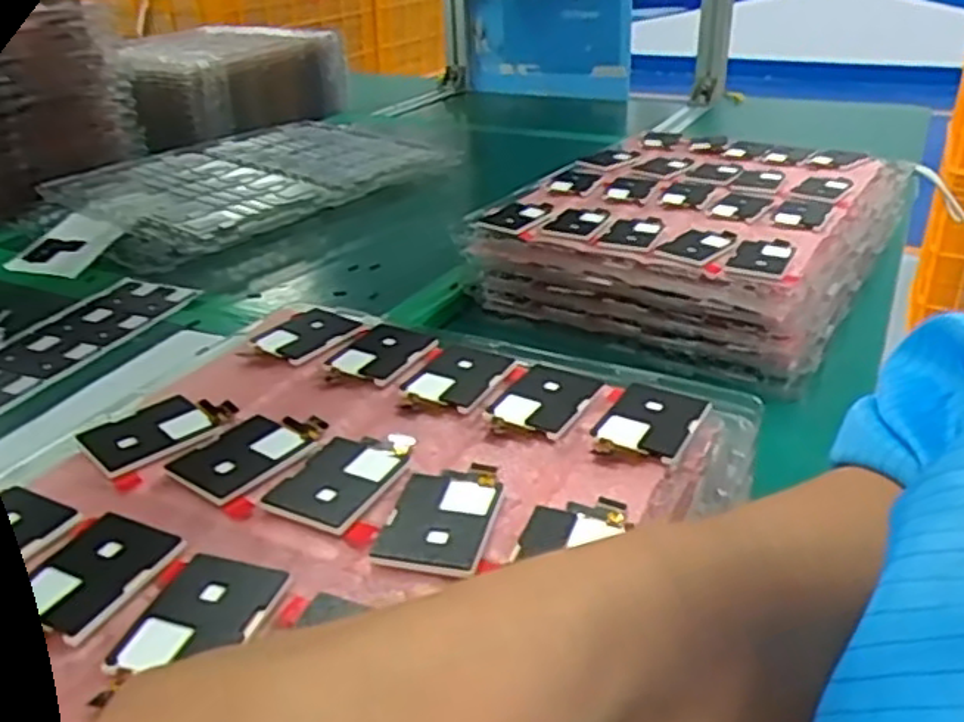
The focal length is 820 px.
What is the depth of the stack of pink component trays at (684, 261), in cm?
66.9
